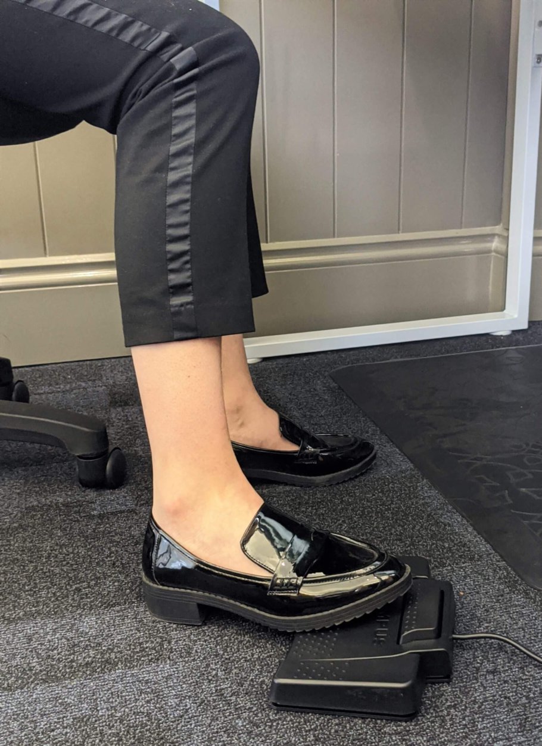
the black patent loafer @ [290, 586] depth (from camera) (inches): 41.5
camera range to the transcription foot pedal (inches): 39.7
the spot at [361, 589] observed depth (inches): 41.0
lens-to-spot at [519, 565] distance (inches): 46.8
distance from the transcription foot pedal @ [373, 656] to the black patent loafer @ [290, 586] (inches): 4.1
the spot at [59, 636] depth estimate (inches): 43.4
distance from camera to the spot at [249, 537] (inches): 42.2
